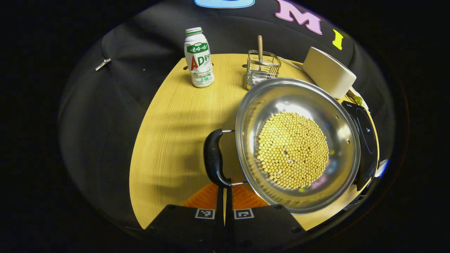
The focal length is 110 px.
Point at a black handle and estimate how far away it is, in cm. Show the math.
Pixel: (211, 150)
Edges: (204, 161), (222, 158)
Apparent size = sqrt((222 - 204)^2 + (161 - 158)^2) = 18 px
Physical size ≈ 2.0 cm
Depth = focal length * physical size / apparent size = 110 * 2.0 / 18 = 12.2 cm
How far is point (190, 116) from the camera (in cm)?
23.6
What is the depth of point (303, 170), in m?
0.163
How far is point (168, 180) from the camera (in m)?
0.164
